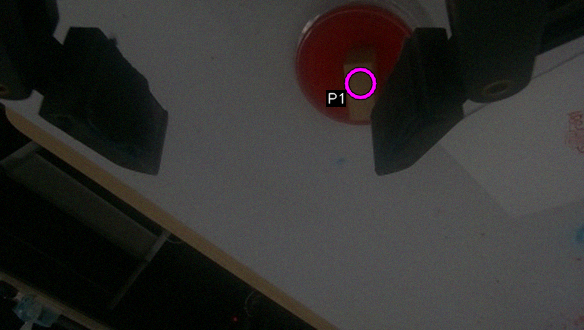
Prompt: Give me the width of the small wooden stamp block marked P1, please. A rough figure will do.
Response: The true width of the small wooden stamp block marked P1 is 2 cm.

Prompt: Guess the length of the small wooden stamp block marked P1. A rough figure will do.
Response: In real life, the small wooden stamp block marked P1 is about 4 cm long.

